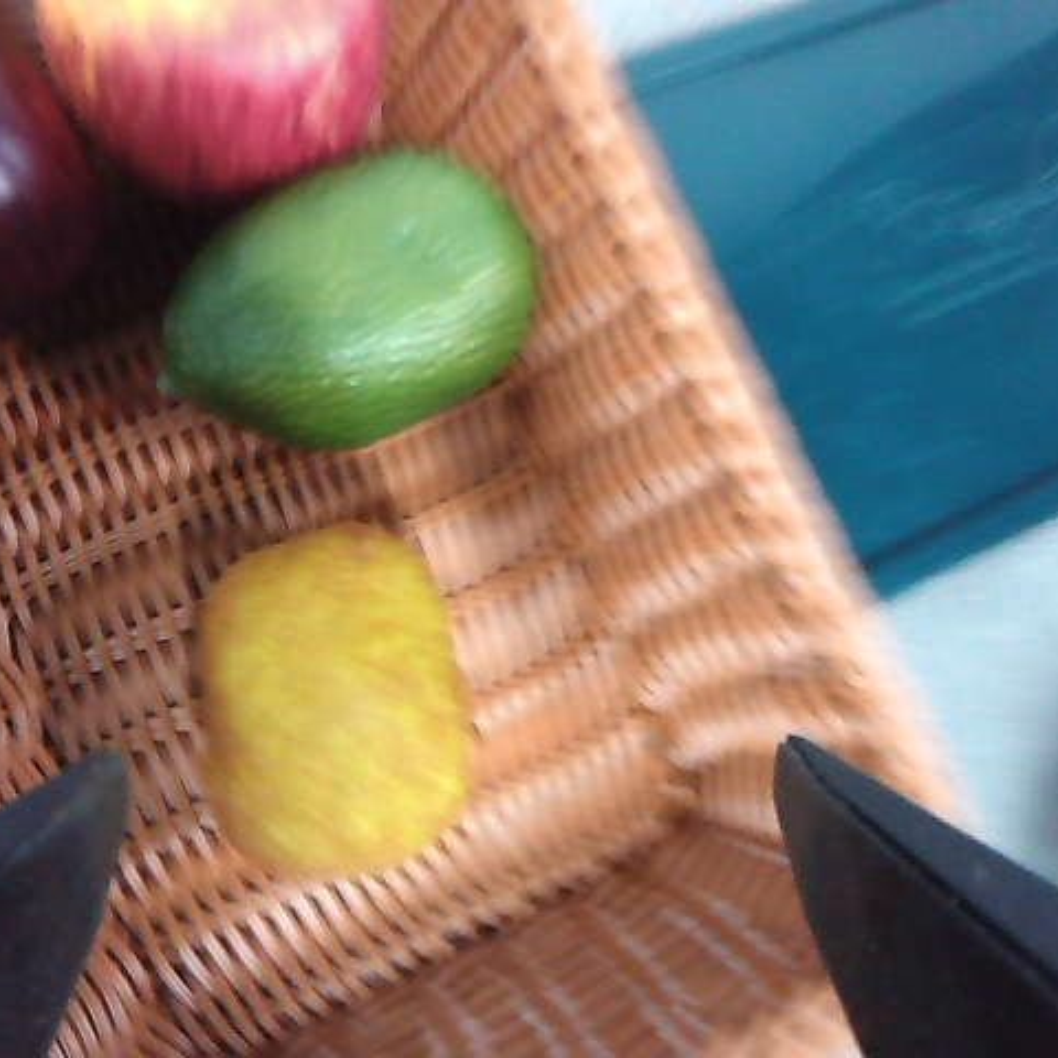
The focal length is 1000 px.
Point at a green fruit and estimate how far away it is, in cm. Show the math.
Location: (353, 298)
Edge pixels: (179, 392), (522, 220)
Apparent size = √((522 - 179)² + (392 - 220)²) = 384 px
Physical size ≈ 8.1 cm
Depth = focal length × physical size / apparent size = 1000 × 8.1 / 384 = 21.1 cm
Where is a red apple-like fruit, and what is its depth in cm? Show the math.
Location: (210, 78)
Edge pixels: (67, 96), (375, 96)
Apparent size = 375 - 67 = 308 px
Physical size ≈ 6.1 cm
Depth = focal length × physical size / apparent size = 1000 × 6.1 / 308 = 19.8 cm
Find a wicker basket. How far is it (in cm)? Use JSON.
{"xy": [618, 554], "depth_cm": 23.7}
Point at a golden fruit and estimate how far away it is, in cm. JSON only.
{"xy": [336, 697], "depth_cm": 18.8}
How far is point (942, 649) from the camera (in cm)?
27.1
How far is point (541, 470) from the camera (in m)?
0.250
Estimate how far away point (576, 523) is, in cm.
24.5
